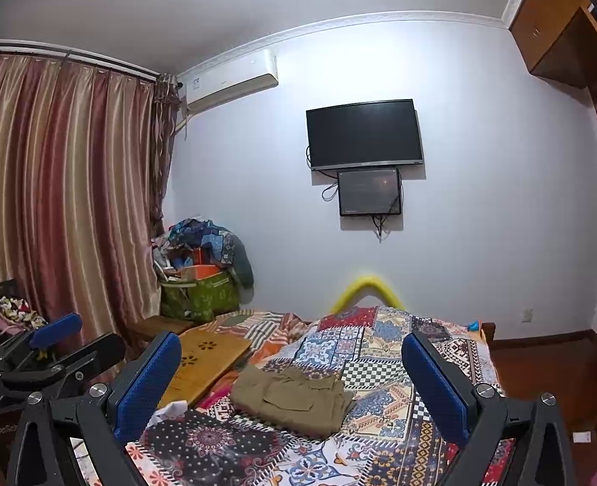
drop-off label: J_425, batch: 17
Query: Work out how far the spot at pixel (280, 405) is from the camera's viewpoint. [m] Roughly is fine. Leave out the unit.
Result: 0.5
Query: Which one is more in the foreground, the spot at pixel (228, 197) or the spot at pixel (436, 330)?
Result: spot at pixel (436, 330)
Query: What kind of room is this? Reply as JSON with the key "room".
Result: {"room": "bedroom"}
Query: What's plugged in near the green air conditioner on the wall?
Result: The air conditioner is white, not green.
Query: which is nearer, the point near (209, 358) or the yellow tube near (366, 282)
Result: point near (209, 358)
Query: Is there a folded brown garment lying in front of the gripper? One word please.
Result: Yes
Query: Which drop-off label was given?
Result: The drop-off label is J_425.
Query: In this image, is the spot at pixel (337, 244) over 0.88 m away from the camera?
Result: Yes
